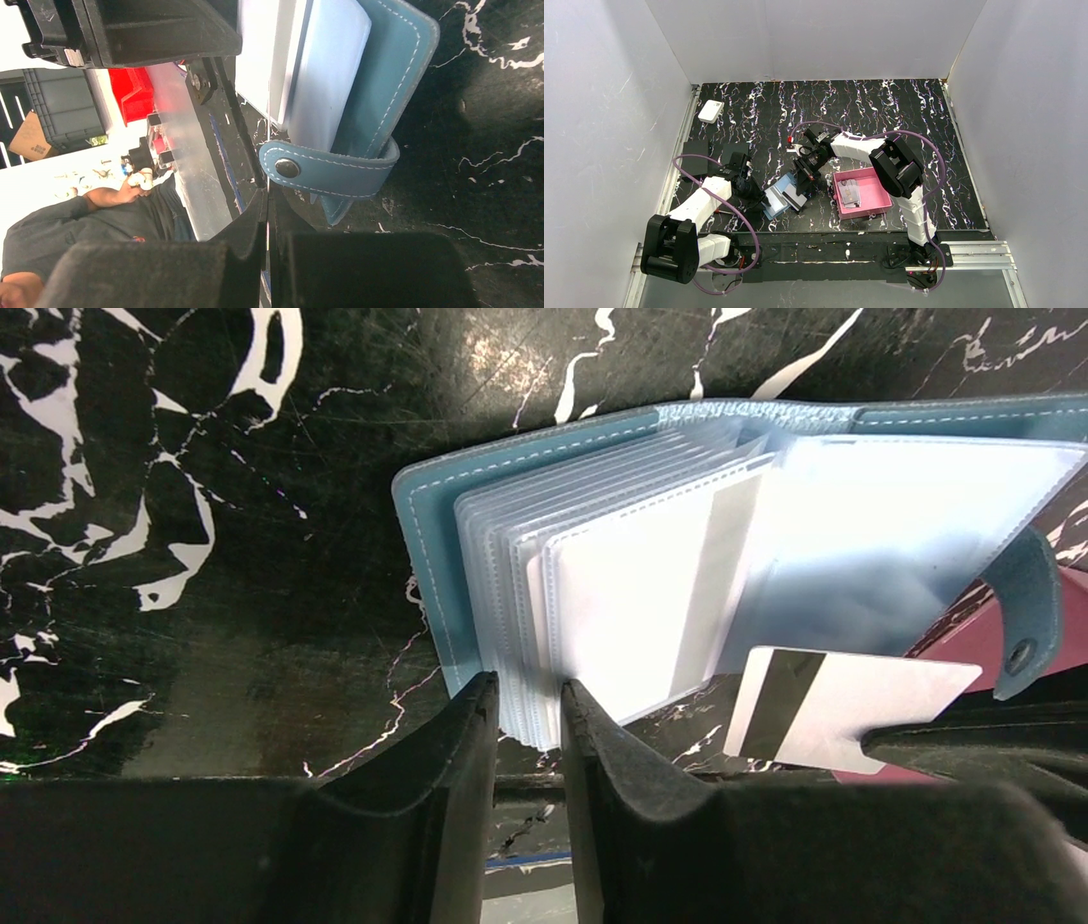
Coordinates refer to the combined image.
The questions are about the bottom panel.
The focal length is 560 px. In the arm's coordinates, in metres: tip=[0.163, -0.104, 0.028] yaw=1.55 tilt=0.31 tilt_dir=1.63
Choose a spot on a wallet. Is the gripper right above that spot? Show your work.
Wallet: at (616, 553)
Spot straight below the gripper: (524, 687)
Gap right in the image ≈ 0.019 m
Gap up in the image ≈ 0.047 m
Image right, in the arm's axes = (cos(yaw), sin(yaw)) = (cos(1.55), sin(1.55)) = (0.021, 1.000)
Image up, in the arm's axes = (-sin(yaw), cos(yaw)) = (-1.000, 0.021)
Move = gap right × image right + gap up × image up = 0.019 × (0.021, 1.000) + 0.047 × (-1.000, 0.021) = (-0.047, 0.020) m
Goal = tip + move = (0.163, -0.104) + (-0.047, 0.020) = (0.116, -0.084) m
Distance to move = √((-0.047)² + 0.020²) = 0.051 m
Lined up (within 0.02 m)? 0.051 ≥ 0.02, so no
